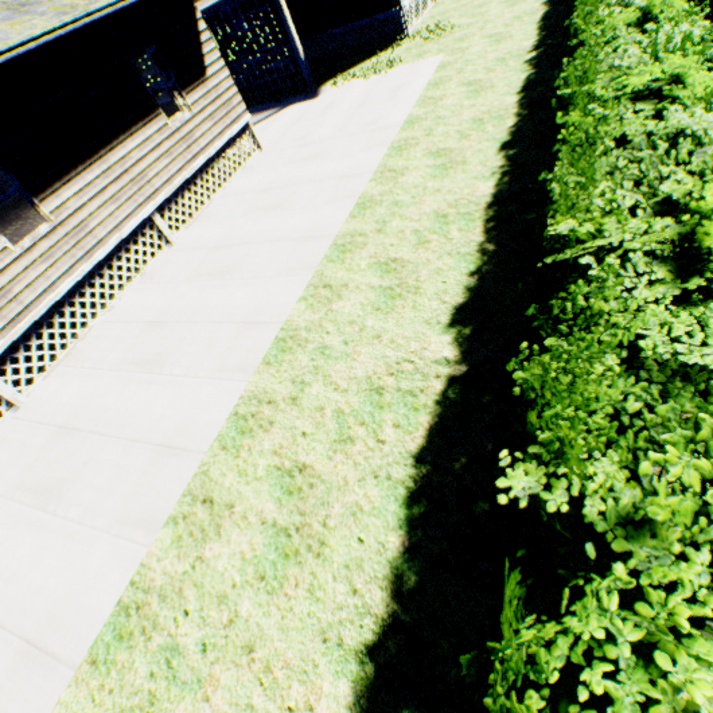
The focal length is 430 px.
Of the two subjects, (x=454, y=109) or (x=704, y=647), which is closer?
(x=704, y=647)

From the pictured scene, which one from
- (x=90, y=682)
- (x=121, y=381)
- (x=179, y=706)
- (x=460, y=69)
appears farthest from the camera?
(x=460, y=69)

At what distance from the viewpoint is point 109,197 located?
9685 mm

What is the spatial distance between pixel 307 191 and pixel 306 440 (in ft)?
24.0

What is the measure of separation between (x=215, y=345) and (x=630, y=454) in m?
6.70

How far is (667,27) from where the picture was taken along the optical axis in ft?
15.5

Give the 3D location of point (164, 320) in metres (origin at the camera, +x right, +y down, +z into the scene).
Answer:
(-3.84, -0.72, 8.81)

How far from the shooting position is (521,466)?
229cm

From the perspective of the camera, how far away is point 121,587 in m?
5.06

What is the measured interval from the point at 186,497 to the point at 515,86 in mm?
11847

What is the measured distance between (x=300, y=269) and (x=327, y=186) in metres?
3.31

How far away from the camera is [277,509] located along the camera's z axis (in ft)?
16.5

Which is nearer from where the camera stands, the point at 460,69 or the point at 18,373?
the point at 18,373

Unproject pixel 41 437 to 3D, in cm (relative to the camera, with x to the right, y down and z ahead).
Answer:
(-536, 139, 756)

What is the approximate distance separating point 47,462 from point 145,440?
186cm

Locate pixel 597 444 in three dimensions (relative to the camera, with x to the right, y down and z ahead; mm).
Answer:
(1309, 477, 2286)

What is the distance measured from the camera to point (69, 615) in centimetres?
506

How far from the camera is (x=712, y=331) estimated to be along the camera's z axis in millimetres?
2282

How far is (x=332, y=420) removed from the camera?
5614mm

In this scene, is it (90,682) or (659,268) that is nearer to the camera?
(659,268)

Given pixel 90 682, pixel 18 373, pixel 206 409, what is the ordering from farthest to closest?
pixel 18 373, pixel 206 409, pixel 90 682

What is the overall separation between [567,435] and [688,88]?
4.40m

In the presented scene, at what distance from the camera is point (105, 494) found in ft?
20.1
